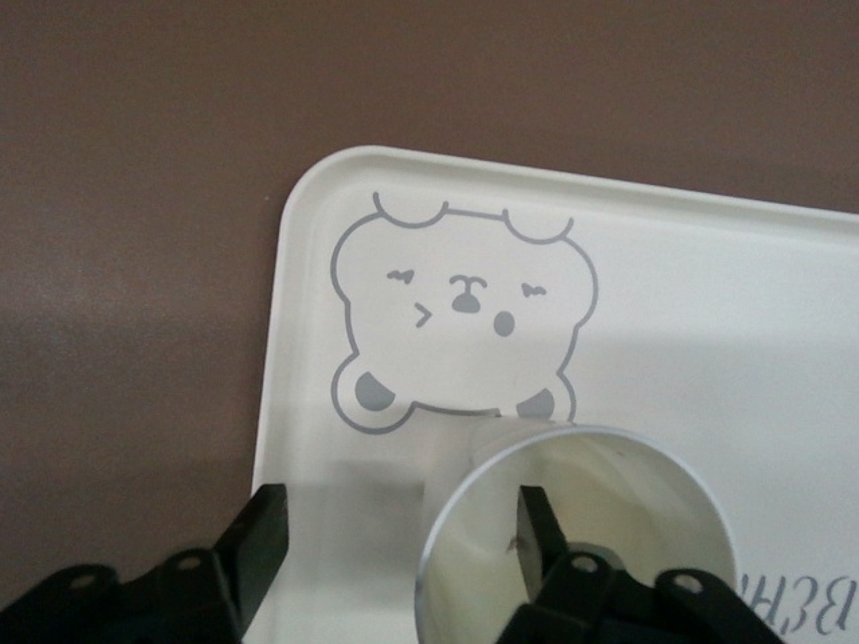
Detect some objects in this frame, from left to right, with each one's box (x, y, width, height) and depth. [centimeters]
white tray: [247, 148, 612, 496], 19.8 cm
white cup: [415, 419, 322, 225], 18.1 cm

